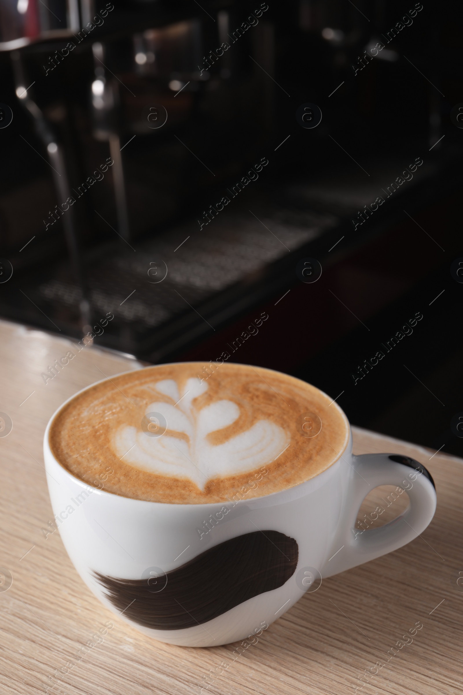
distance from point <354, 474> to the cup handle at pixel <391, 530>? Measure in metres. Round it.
0.03 m
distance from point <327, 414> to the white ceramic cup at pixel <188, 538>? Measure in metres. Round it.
0.07 m
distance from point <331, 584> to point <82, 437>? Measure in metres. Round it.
0.11 m
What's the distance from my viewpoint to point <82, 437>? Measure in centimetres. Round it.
34 cm
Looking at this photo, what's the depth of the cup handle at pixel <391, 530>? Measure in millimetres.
341 mm
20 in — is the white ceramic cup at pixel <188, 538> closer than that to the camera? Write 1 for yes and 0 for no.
1
